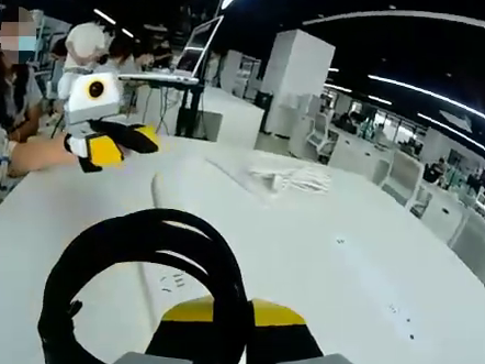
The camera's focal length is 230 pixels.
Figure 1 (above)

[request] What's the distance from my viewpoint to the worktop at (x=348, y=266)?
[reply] 0.344 m
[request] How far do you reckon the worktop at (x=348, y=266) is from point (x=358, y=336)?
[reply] 0.143 m
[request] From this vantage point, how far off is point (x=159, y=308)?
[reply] 0.197 m
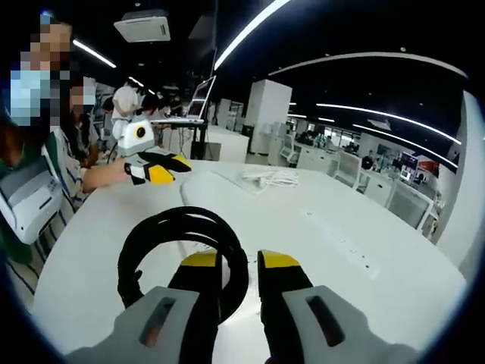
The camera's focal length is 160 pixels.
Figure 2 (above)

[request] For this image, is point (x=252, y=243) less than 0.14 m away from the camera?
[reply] No
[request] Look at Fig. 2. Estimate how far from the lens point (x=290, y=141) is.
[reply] 3.453 m
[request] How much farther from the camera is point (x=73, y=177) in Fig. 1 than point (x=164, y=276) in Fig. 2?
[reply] 0.170 m
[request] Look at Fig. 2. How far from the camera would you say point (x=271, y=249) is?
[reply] 0.277 m
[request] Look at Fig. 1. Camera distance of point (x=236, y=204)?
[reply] 0.432 m
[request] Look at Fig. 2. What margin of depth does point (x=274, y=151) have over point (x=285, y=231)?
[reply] 3.703 m
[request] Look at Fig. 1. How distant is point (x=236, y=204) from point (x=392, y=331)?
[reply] 0.348 m
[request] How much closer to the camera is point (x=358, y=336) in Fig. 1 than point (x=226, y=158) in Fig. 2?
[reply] 2.099 m
